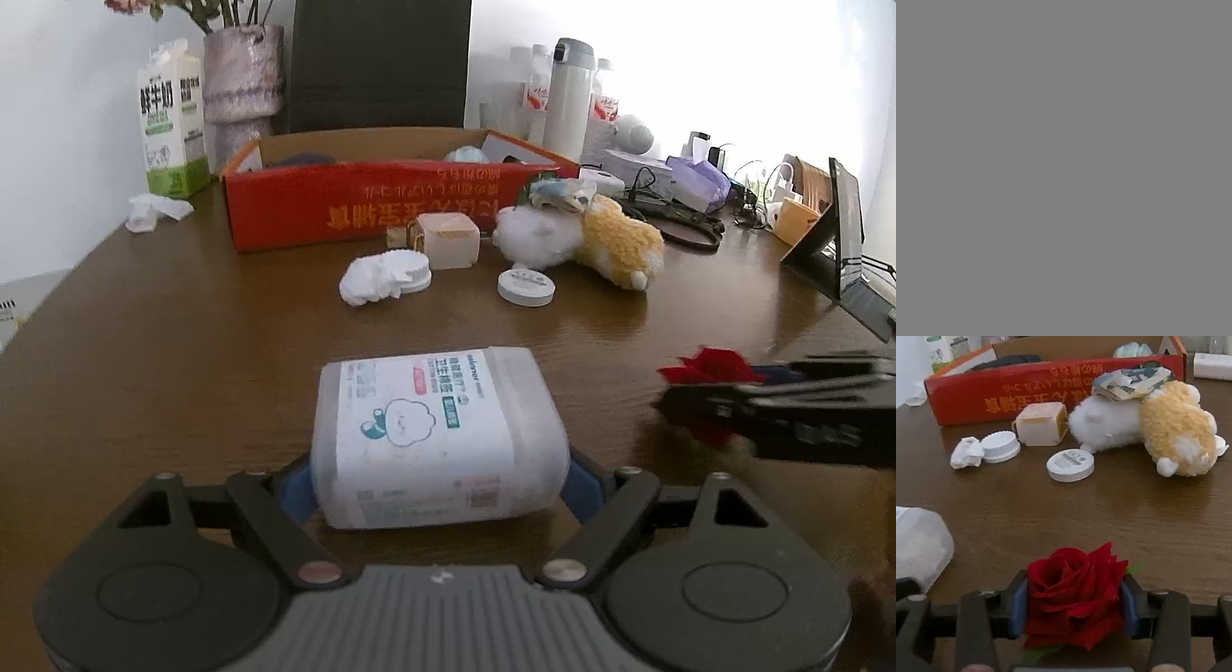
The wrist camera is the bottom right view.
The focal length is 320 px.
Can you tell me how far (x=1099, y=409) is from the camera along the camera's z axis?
0.27 m

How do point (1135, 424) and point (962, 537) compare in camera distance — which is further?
point (1135, 424)

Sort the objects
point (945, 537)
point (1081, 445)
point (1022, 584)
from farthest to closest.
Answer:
point (1081, 445), point (945, 537), point (1022, 584)

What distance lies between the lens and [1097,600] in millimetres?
119

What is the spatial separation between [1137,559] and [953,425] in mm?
336

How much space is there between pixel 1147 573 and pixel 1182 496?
0.256 feet

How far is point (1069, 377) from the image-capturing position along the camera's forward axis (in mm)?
340

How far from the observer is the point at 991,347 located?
0.55 m

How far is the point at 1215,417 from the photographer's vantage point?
0.33m

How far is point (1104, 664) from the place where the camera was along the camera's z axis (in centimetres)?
14.5

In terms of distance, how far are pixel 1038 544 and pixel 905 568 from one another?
0.09m

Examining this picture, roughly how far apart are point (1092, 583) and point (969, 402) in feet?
1.11

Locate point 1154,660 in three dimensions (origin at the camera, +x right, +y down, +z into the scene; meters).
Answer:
(0.019, 0.033, 0.060)

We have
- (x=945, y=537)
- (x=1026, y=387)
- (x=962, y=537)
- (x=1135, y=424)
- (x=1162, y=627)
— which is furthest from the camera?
(x=1026, y=387)

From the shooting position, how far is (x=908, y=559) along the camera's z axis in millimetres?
183

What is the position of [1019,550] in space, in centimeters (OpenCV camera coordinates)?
(-3.0, 3.2, 21.8)

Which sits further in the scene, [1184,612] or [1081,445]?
[1081,445]

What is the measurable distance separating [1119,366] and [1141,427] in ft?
0.32

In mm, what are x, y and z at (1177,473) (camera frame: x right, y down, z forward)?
(86, -23, 235)

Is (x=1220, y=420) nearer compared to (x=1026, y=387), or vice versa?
(x=1220, y=420)

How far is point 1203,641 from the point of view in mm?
132

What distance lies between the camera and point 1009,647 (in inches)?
6.32

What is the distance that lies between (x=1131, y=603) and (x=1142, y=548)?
0.339 feet
